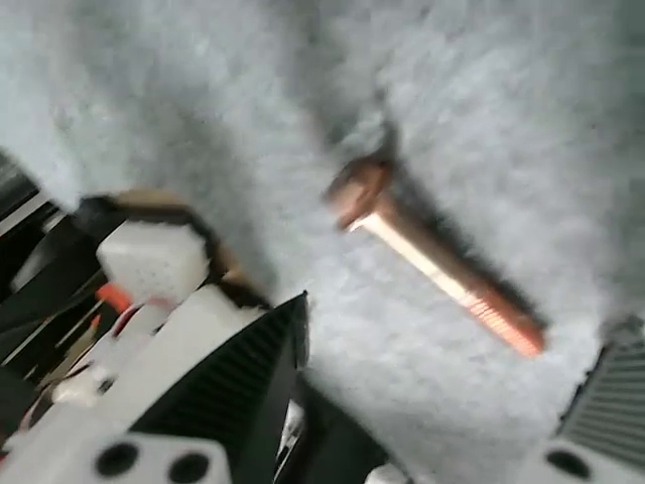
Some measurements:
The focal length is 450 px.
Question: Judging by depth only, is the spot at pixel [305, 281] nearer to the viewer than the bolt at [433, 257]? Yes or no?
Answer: no

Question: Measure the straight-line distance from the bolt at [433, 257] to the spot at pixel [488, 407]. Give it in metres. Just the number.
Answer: 0.077

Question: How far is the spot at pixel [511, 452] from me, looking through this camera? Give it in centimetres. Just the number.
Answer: 18.1

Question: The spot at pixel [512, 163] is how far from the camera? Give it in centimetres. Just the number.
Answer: 9.7

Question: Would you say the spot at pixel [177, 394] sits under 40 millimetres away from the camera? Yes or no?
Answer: no

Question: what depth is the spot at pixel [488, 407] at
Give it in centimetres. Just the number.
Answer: 16.6

